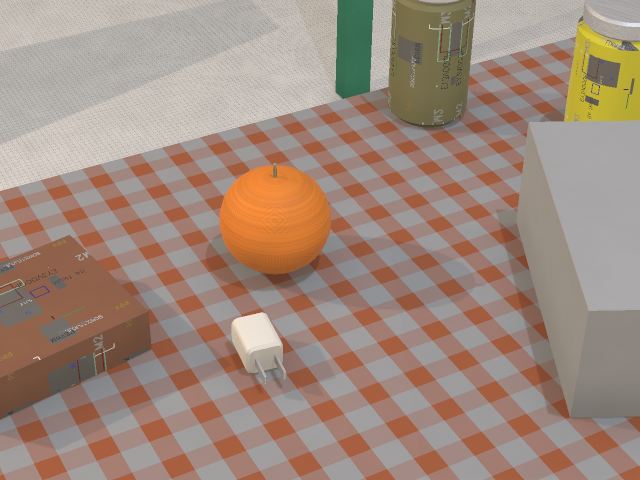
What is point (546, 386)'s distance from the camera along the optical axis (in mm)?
838

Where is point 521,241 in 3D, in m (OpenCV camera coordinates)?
(0.145, 0.001, 0.959)

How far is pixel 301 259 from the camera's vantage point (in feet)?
2.943

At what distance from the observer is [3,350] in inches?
31.82

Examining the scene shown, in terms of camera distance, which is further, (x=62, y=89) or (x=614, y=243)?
(x=62, y=89)

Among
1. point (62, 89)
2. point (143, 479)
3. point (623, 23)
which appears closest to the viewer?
point (143, 479)

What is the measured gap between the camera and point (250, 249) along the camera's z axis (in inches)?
34.99

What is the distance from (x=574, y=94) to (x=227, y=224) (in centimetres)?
29.9

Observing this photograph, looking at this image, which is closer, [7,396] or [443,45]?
[7,396]

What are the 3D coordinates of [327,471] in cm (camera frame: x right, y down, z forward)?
(0.4, 13.5, 77.7)

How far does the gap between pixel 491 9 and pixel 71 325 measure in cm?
205.4

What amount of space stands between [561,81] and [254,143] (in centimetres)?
27.9

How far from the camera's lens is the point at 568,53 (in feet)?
3.884

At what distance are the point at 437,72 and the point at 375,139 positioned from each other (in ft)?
0.239

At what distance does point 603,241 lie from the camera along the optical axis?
816 mm

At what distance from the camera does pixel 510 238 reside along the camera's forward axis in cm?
96.2

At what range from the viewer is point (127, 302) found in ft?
2.776

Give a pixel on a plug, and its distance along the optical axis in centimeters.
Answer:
[258, 344], 83.2 centimeters
